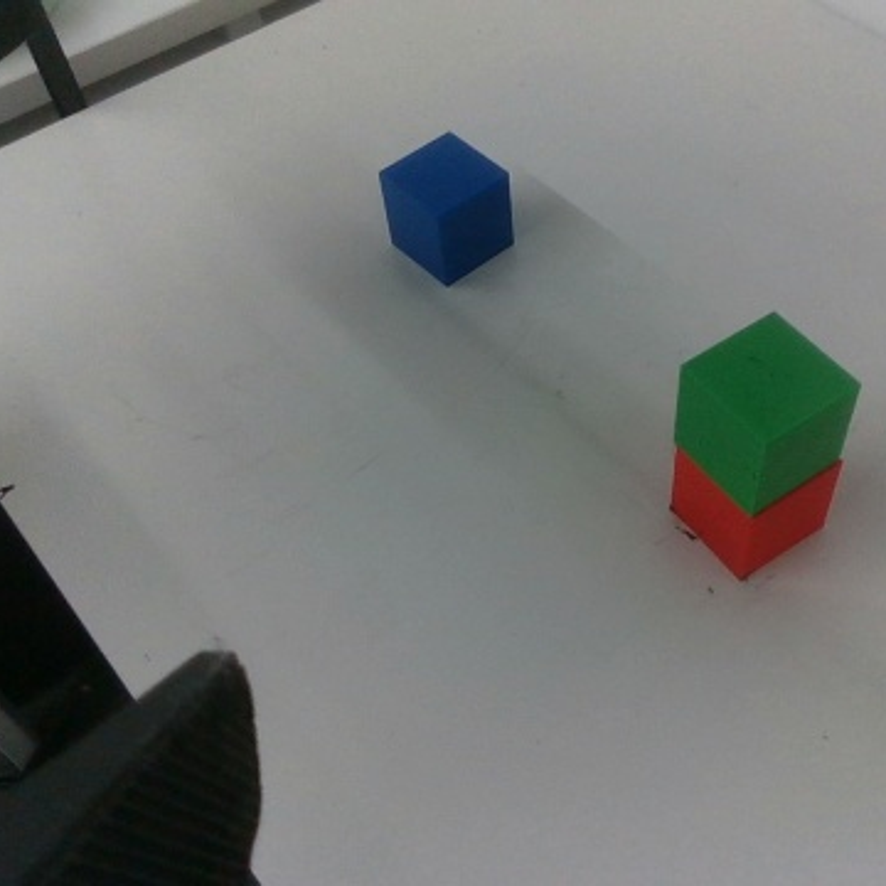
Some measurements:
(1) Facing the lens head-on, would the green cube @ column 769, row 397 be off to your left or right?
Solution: Left
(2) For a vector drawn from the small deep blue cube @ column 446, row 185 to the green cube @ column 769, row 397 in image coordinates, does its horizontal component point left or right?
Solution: Right
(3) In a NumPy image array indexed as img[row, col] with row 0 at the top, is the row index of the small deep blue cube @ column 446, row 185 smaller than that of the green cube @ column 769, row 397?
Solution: Yes
